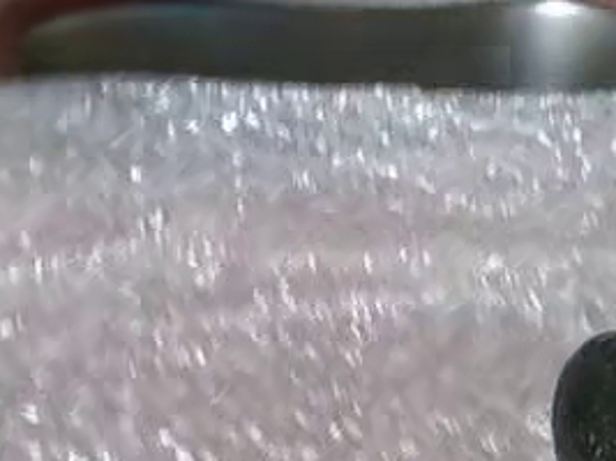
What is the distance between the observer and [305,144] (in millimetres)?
285

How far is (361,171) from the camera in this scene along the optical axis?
27.5cm

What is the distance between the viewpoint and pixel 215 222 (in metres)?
0.251

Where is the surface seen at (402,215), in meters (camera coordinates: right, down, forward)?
(0.025, -0.004, 0.257)

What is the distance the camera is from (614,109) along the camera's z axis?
0.314 meters

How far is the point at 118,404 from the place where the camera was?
7.63 inches

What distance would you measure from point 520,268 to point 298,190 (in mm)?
65

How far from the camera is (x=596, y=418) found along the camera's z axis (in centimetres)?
9.9

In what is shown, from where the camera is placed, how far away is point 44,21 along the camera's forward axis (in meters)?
0.553

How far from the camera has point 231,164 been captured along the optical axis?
0.898ft

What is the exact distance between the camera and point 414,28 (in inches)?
24.92

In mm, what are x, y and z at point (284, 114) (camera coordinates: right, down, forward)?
(-8, -36, 297)

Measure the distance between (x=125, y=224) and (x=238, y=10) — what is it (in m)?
0.379

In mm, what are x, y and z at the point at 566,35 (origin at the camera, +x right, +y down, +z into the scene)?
(168, -128, 644)
